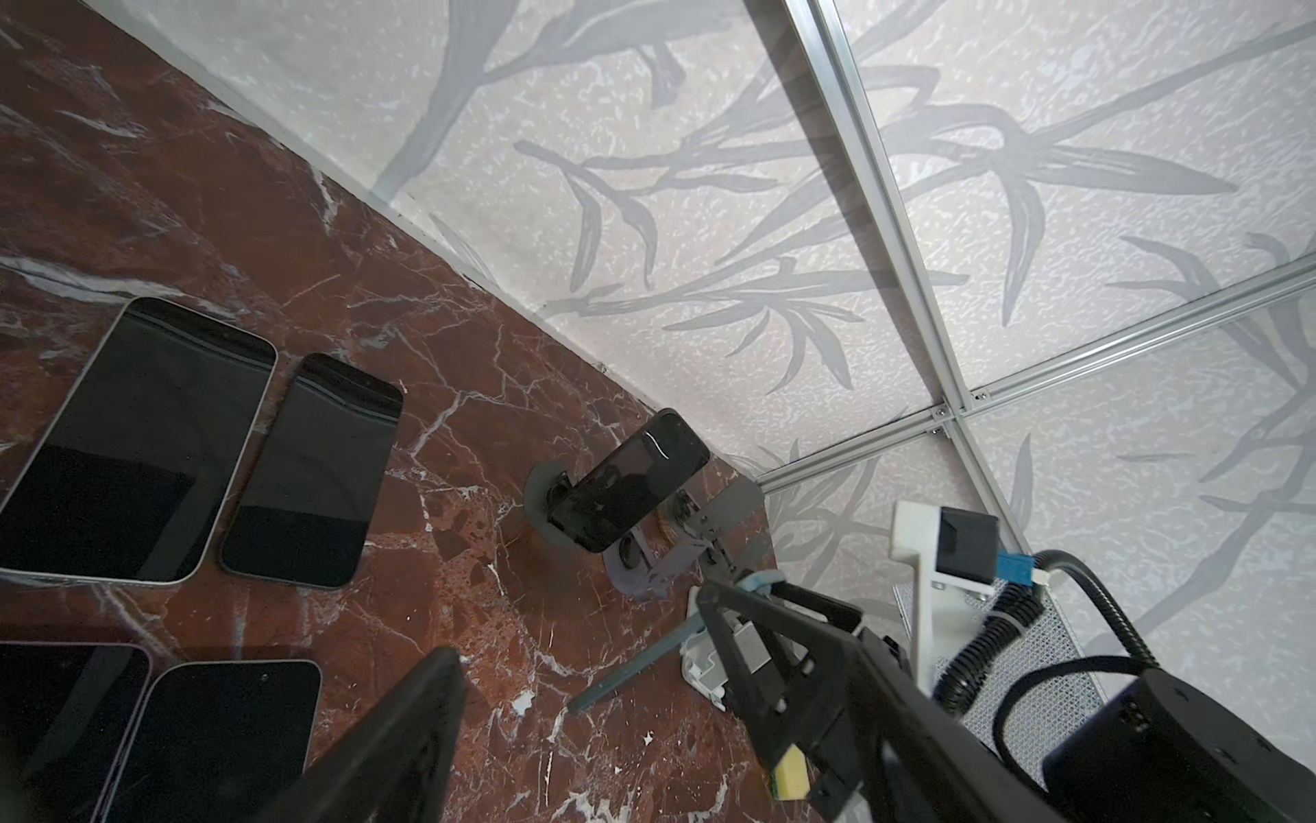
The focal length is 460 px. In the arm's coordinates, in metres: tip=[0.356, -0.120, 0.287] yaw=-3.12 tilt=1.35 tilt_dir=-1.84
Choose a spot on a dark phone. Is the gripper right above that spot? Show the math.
Dark phone: at (221, 738)
Spot straight below the gripper: (203, 788)
Offset right in the picture: about -0.004 m
Offset up in the picture: about 0.018 m
Picture right, in the arm's axes = (cos(yaw), sin(yaw)) = (cos(-3.12), sin(-3.12)) = (-1.000, -0.022)
Picture up, in the arm's axes = (-sin(yaw), cos(yaw)) = (0.022, -1.000)
Move = offset right * picture right + offset up * picture up = -0.004 * (-1.000, -0.022) + 0.018 * (0.022, -1.000) = (0.004, -0.018) m
Target = tip + move = (0.356, -0.120) + (0.004, -0.018) = (0.360, -0.138) m
Distance to move = sqrt(0.004^2 + (-0.018)^2) = 0.018 m
Lined up (within 0.02 m)? 0.018 < 0.02, so yes
